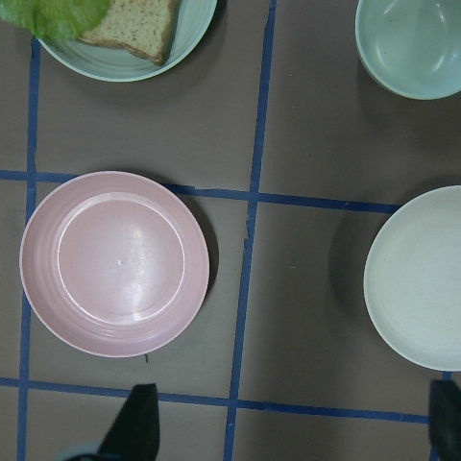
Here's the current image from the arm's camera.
<question>Which way should the cream-white plate located at (459, 264) be pushed to move it toward the nearest side edge of the photo, left or right?
A: left B: right</question>
<answer>B</answer>
<question>Scanning sideways across the image, starting from which edge, right or left, would the pink plate located at (113, 258) turn up sooner?
A: left B: right</question>
<answer>A</answer>
